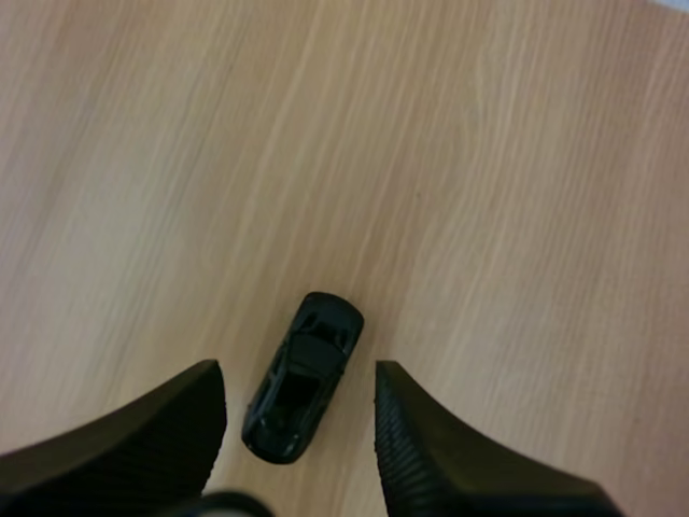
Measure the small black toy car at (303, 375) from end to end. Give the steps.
True size ≈ 7.0 cm
Opposite edges: (262, 458), (342, 299)
Apparent size = √((342 - 262)² + (458 - 299)²) = 178 px
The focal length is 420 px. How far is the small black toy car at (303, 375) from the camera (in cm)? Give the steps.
Distance from the camera = focal length × true size / apparent size = 420 × 7.0 / 178 = 16.5 cm
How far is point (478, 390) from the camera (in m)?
0.18
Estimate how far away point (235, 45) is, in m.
0.19
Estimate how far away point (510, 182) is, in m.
0.19
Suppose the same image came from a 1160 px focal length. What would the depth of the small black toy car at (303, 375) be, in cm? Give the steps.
Distance from the camera = focal length × true size / apparent size = 1160 × 7.0 / 178 = 45.6 cm
